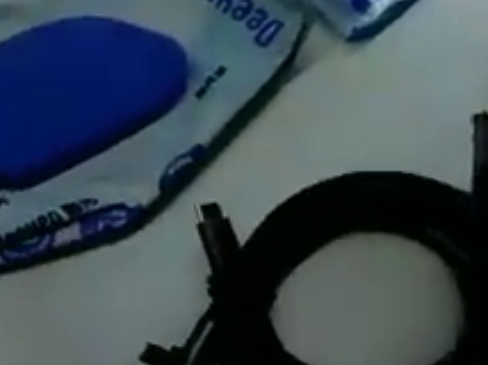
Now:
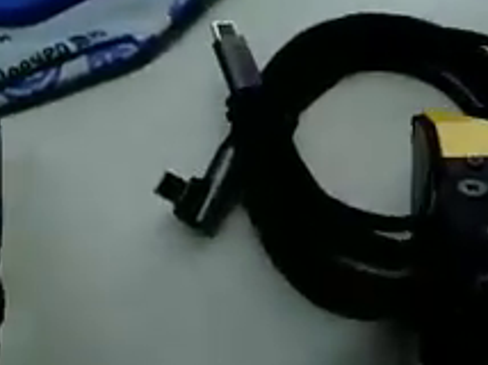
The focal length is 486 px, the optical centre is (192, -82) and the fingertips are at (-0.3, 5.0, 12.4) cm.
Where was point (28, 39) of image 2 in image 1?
[24, 204]
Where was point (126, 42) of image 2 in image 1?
[118, 209]
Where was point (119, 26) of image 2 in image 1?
[111, 194]
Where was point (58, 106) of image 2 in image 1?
[52, 267]
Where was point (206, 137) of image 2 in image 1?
[190, 304]
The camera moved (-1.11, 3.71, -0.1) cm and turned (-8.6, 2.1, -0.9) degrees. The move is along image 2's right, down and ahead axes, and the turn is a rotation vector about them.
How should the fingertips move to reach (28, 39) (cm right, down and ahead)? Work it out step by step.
In image 1: (24, 204)
Lens distortion: too large to triangulate
Depth by eye: about 15.6 cm
Right of the camera: about -5.6 cm
Down from the camera: about 4.2 cm
From the fingertips = (right, down, depth) - fingertips = (-5.6, 4.2, 15.6) - (-0.3, 5.0, 12.4) = (-5.3, -0.8, 3.2) cm
Between the fingers? no
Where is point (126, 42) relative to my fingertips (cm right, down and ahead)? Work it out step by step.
In image 1: (118, 209)
Lens distortion: too large to triangulate
Depth by eye: about 15.9 cm
Right of the camera = (x - centre x) * depth / focal length = (126 - 192) * 15.9 / 486 = -2.2 cm
Down from the camera = (y - centre y) * depth / focal length = (42 - (-82)) * 15.9 / 486 = 4.1 cm
From the fingertips = (right, down, depth) - fingertips = (-2.2, 4.1, 15.9) - (-0.3, 5.0, 12.4) = (-1.9, -0.9, 3.5) cm
Between the fingers? no
